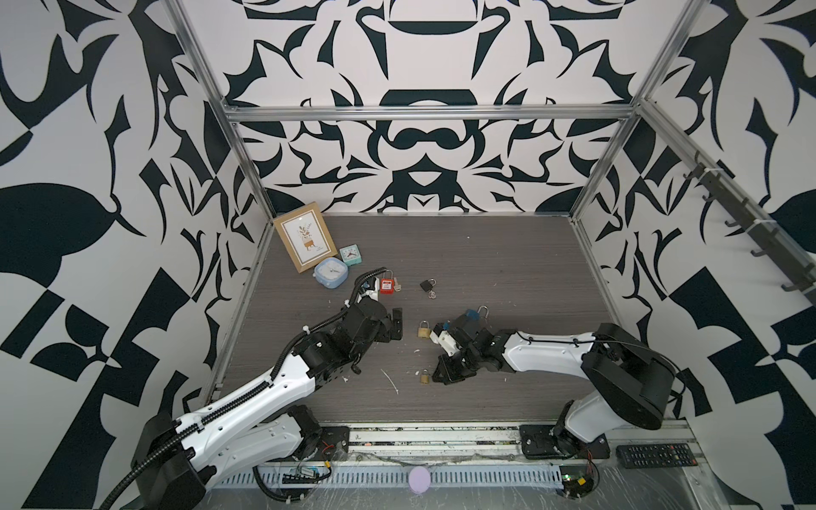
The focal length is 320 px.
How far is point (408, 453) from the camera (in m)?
0.746
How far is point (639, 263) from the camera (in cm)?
95.2
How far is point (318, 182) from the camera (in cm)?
119.7
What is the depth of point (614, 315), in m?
1.040
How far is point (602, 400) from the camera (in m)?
0.529
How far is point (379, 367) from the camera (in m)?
0.873
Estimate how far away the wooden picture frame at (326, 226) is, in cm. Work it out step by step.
Opposite edges: (314, 200), (337, 253)
True span ≈ 19.0 cm
Span in the image = √((337 - 314)² + (253 - 200)²) = 58 px
Depth = focal length × true span / span in the image = 320 × 19.0 / 58 = 104.8 cm
